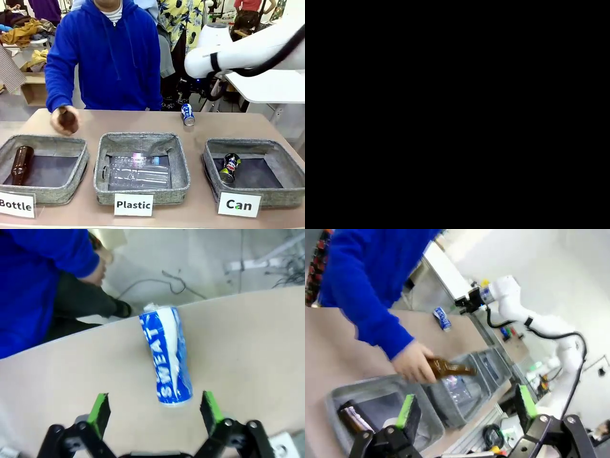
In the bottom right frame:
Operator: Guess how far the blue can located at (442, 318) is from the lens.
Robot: The camera is 0.958 m from the blue can located at (442, 318).
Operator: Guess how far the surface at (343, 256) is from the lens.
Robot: The camera is 0.359 m from the surface at (343, 256).
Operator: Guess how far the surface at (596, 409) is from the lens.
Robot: The camera is 2.706 m from the surface at (596, 409).
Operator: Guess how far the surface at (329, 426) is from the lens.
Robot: The camera is 0.317 m from the surface at (329, 426).
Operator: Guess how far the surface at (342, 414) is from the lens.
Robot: The camera is 0.333 m from the surface at (342, 414).
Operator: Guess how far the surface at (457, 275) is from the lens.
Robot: The camera is 1.838 m from the surface at (457, 275).
